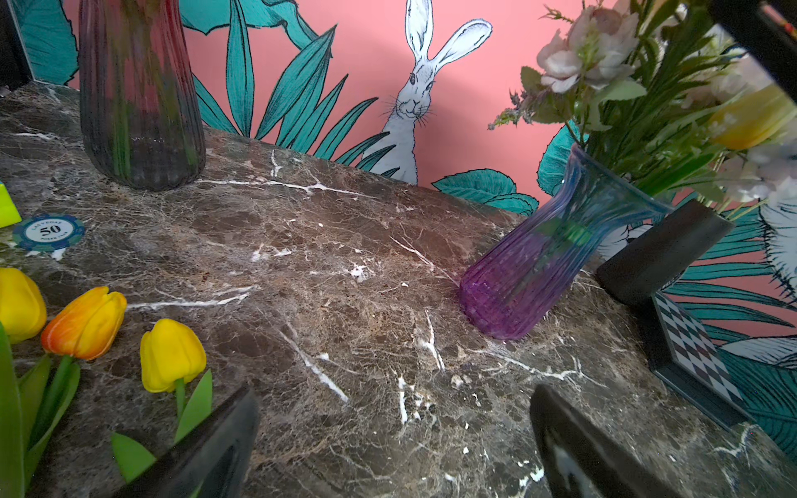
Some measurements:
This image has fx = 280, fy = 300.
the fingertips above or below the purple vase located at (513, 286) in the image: below
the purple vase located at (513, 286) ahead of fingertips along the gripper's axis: 20 centimetres
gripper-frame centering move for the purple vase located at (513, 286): 14 centimetres to the right, 10 centimetres down
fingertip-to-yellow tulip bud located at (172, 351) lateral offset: 15 centimetres to the left
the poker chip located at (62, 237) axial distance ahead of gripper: 15 centimetres
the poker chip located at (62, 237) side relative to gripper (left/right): left
